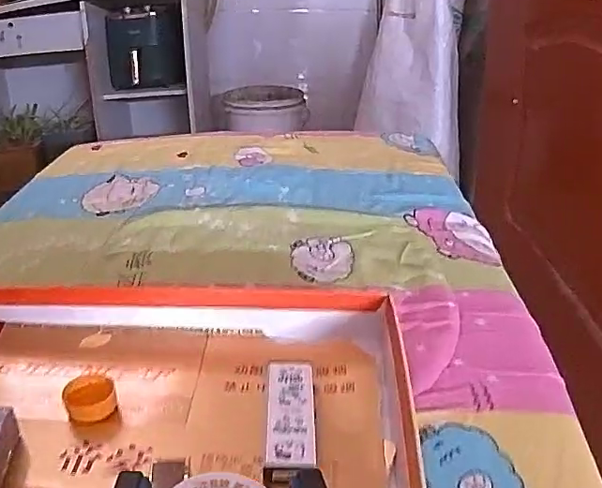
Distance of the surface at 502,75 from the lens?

1.07m

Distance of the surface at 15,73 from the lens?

1.95m

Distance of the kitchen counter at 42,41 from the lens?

1.66m

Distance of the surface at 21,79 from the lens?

1.95m

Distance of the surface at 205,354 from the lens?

0.34m

